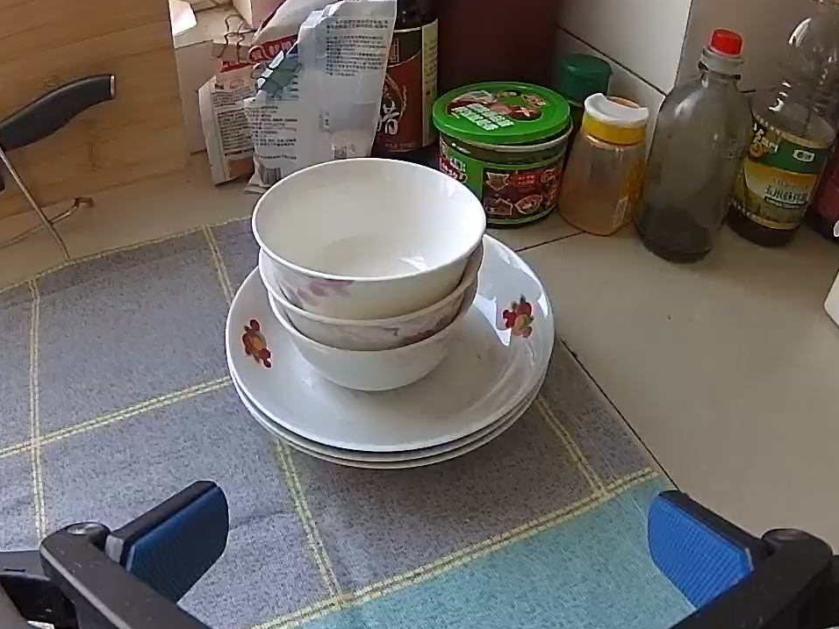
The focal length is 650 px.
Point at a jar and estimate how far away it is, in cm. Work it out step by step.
Position in the image: (503, 151)
Edge pixels: (439, 154), (566, 154)
Span in pixels = 566 - 439 = 127 px
True span ≈ 9.2 cm
Depth = focal length × true span / span in pixels = 650 × 9.2 / 127 = 47.1 cm
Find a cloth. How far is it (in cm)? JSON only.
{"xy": [111, 372], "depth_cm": 37.4}
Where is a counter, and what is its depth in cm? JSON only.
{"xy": [726, 353], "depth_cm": 39.7}
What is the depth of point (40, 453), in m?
0.33
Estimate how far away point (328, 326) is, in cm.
28.7
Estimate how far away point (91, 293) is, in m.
0.42
